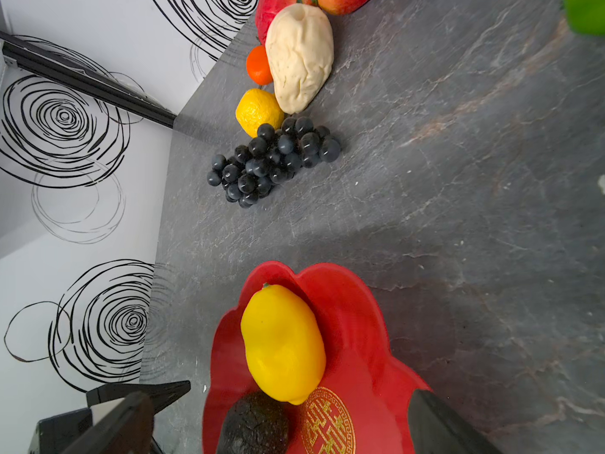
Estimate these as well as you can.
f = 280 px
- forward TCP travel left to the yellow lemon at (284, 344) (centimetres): 8.8
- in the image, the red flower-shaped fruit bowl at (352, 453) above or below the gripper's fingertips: below
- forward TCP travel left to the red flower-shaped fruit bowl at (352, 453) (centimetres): 6.0
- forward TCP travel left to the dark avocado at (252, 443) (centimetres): 7.7
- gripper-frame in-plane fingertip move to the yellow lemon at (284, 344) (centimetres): right 0.2 and down 6.1
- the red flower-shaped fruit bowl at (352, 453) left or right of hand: right
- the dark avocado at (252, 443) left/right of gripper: left
